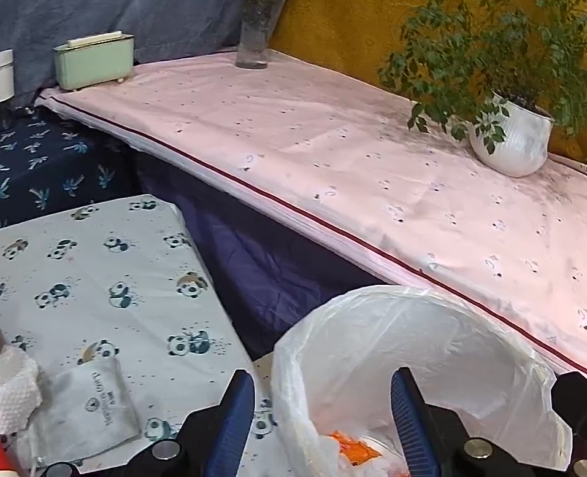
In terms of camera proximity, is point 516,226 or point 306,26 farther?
point 306,26

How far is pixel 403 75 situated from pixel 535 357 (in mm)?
535

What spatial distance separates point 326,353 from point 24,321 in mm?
284

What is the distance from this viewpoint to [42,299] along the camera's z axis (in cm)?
29.5

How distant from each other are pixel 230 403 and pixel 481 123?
653mm

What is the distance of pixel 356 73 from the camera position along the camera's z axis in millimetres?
1027

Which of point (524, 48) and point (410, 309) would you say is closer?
point (410, 309)

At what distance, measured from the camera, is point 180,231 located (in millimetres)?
414

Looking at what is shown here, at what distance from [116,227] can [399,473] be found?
0.408 meters

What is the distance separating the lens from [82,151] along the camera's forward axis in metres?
0.647

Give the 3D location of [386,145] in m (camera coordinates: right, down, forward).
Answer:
(0.153, -0.159, 0.609)

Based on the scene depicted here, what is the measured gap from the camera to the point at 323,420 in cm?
41.1

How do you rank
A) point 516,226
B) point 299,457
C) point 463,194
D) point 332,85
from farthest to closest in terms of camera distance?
point 332,85 > point 463,194 > point 516,226 > point 299,457

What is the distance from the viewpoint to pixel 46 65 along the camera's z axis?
2.446 feet

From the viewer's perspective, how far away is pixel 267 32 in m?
0.969

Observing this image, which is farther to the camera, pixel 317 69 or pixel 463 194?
pixel 317 69

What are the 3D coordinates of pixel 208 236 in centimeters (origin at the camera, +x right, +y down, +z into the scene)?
(-17.4, -0.7, 76.7)

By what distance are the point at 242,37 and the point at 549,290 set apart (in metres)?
1.000

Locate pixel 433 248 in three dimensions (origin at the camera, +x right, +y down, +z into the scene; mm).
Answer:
(143, 9, 368)

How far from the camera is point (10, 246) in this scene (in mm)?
347

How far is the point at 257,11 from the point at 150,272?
89.9 centimetres

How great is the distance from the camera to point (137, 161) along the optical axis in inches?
30.35

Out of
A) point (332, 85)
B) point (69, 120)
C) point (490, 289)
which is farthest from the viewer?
point (332, 85)
